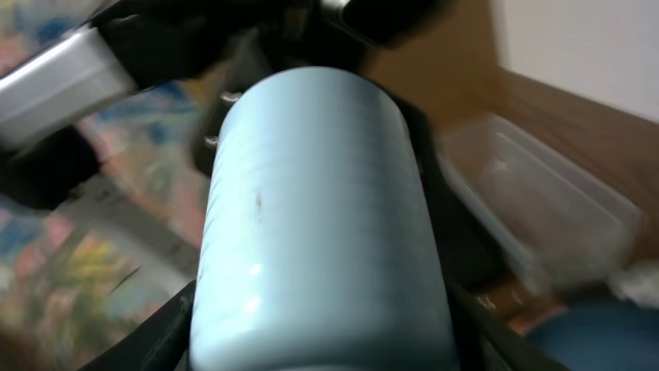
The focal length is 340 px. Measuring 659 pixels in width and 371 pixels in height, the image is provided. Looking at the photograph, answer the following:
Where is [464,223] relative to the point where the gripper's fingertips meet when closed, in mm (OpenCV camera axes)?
(232, 31, 464)

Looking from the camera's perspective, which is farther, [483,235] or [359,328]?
[483,235]

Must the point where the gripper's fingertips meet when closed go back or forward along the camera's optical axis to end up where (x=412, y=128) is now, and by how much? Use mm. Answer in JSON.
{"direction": "forward", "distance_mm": 95}

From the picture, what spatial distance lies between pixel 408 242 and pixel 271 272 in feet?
0.110

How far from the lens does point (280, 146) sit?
88 millimetres

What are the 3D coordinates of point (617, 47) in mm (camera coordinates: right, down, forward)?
(510, -238, 581)

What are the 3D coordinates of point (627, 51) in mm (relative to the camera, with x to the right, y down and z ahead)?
(513, -226, 565)

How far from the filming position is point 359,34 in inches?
6.52

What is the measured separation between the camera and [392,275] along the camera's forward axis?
2.89 inches

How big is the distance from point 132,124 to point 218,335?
1055mm

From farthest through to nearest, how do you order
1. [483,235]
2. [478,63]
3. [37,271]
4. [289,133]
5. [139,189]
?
[37,271], [139,189], [478,63], [483,235], [289,133]

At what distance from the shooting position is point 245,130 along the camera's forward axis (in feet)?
0.320

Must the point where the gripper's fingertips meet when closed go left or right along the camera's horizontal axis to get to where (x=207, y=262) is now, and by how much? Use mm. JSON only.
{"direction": "left", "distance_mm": 30}

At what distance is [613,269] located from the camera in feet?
1.324

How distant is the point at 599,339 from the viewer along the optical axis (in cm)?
34.8

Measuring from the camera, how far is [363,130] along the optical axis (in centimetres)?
9.5

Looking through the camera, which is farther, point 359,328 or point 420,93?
point 420,93

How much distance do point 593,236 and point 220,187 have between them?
42.8 centimetres

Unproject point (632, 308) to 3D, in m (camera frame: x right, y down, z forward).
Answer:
(0.306, 0.125, 0.331)

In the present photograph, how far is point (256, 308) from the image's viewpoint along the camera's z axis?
0.222 ft

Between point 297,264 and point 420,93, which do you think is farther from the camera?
point 420,93

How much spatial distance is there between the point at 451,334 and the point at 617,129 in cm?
73.0

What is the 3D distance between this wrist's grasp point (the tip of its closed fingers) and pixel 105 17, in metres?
0.235

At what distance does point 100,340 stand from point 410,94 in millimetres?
1547

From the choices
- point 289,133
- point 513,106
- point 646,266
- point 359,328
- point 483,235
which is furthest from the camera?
point 513,106

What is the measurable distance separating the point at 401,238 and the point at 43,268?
59.96 inches

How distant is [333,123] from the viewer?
0.093 meters
